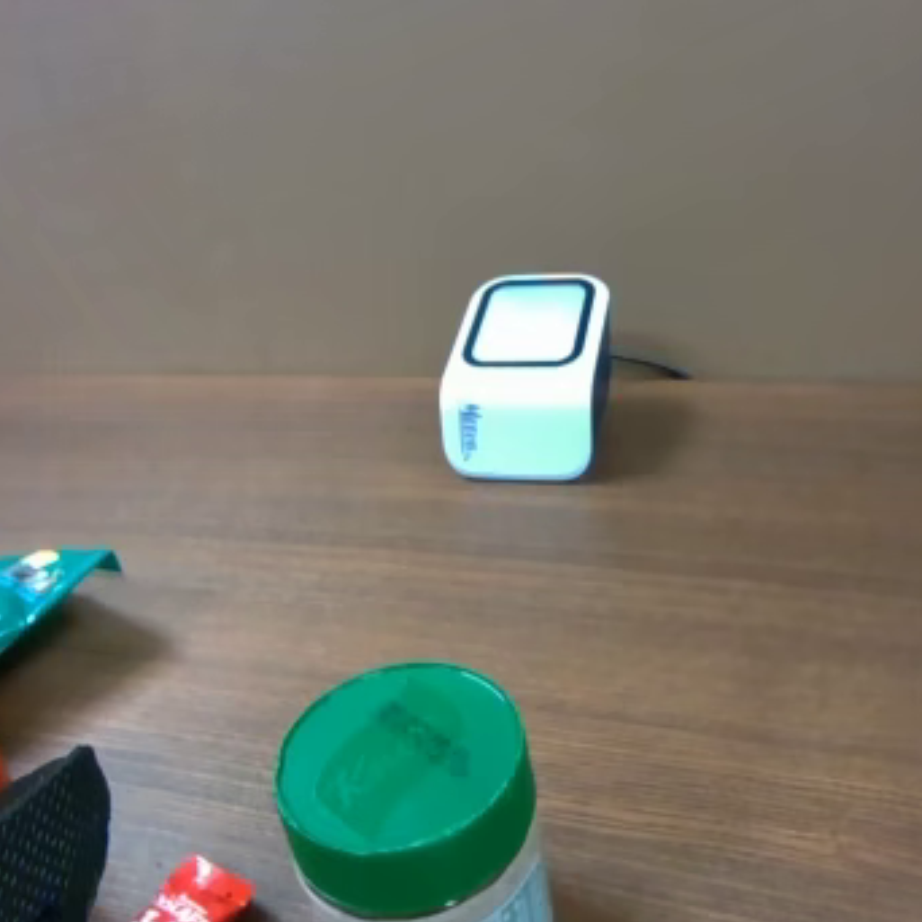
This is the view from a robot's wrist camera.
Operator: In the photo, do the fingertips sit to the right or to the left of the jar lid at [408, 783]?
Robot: Right
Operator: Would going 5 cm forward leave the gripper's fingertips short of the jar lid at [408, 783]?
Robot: Yes
